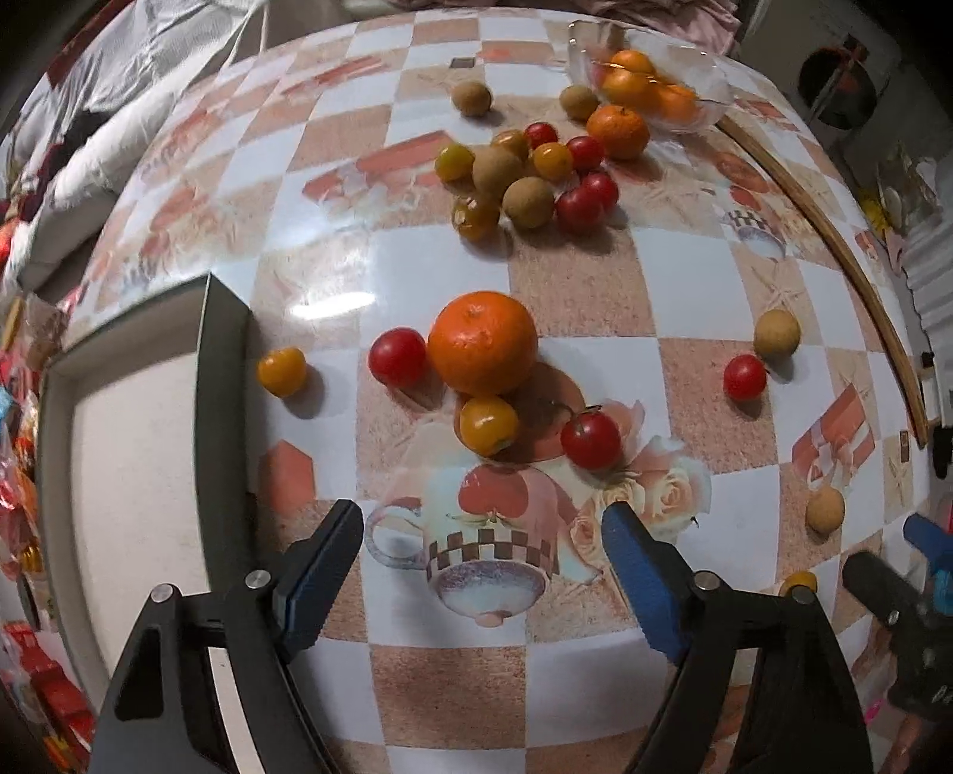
[request] Going from the red tomato located at (398, 353) to the mandarin located at (481, 342), what are the camera-frame left/right, up/down and forward/back distances?
A: left: 30 millimeters / up: 1 millimeter / back: 15 millimeters B: right: 30 millimeters / up: 1 millimeter / back: 15 millimeters
[reply] B: right: 30 millimeters / up: 1 millimeter / back: 15 millimeters
[request] Quick check: is the mandarin too wide for fingers that open to 20 millimeters?
A: Yes B: No
[reply] A: Yes
